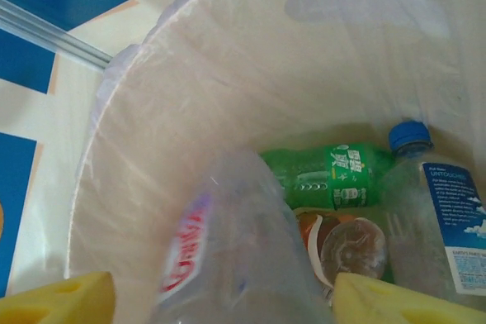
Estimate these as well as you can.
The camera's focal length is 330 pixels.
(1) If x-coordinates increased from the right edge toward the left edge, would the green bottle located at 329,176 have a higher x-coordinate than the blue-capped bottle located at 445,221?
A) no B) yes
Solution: B) yes
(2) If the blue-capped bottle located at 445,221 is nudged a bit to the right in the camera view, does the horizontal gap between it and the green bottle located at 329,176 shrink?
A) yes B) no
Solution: B) no
